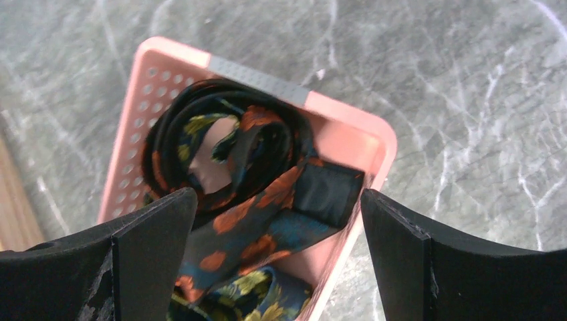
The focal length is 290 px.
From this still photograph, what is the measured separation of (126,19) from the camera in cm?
33.0

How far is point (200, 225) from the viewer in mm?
219

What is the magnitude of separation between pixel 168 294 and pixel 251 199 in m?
0.11

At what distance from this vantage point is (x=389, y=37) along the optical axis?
9.68 inches

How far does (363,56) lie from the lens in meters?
0.25

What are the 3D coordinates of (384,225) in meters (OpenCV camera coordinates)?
(0.038, 0.026, 0.114)

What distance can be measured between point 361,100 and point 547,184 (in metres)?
0.16

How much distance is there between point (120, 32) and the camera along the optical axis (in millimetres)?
334

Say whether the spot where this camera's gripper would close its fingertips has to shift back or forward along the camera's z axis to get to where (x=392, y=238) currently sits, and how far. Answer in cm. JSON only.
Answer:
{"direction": "back", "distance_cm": 4.4}

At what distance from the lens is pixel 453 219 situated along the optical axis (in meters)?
0.24

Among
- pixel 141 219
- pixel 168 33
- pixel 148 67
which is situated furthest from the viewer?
pixel 168 33

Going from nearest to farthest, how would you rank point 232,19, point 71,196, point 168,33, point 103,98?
point 232,19
point 168,33
point 103,98
point 71,196

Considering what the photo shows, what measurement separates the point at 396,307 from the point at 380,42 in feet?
0.71

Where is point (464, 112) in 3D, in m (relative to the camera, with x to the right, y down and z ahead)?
(0.143, -0.038, 0.234)

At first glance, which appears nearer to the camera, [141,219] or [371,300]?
[141,219]

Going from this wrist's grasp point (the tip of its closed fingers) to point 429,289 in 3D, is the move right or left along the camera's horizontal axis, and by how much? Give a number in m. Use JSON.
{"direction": "right", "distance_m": 0.044}

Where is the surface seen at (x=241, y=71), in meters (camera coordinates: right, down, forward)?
(-0.033, -0.062, 0.204)

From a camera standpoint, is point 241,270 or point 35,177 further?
point 35,177

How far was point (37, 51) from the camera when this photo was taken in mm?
378

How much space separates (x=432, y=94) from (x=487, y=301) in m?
0.21

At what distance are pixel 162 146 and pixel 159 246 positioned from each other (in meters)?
0.17

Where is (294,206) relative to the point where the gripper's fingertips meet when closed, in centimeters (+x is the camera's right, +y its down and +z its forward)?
(1.1, 2.5, 11.8)

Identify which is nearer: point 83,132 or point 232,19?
point 232,19

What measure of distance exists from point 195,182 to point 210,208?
62 mm

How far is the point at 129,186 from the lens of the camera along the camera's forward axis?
0.876ft

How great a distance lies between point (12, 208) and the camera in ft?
1.29

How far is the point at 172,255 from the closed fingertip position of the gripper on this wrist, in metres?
0.06
